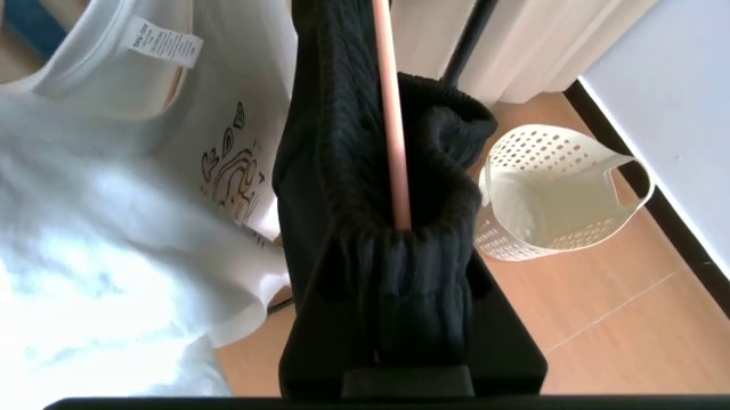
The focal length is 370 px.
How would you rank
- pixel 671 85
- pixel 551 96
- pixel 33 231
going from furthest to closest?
pixel 551 96 → pixel 671 85 → pixel 33 231

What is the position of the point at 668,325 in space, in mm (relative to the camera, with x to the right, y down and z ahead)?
(1051, 410, 1262)

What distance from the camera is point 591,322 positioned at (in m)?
1.250

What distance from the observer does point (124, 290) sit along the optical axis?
0.790 feet

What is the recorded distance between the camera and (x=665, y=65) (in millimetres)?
1135

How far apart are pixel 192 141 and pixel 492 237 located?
92.4 centimetres

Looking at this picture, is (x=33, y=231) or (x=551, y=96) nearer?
(x=33, y=231)

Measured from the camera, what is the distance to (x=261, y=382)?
1.111 metres

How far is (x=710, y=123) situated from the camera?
1.093 meters

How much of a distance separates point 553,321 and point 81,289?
1.352 meters

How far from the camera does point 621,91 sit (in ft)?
4.236

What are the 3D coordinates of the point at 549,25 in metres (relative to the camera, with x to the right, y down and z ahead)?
(0.475, -0.451, 0.936)

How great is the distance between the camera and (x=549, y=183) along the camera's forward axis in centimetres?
126.0

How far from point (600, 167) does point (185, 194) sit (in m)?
1.156

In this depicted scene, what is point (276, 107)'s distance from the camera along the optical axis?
538 mm

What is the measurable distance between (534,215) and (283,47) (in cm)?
107.8

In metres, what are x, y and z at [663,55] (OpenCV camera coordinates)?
(0.922, -0.455, 1.131)

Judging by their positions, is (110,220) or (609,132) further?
(609,132)

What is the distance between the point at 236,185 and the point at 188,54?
26.1 centimetres

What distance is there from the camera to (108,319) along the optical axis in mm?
235

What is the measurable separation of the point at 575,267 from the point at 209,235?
4.361 ft

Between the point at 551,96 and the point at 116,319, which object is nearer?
the point at 116,319

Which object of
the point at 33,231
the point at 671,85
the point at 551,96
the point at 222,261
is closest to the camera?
the point at 33,231
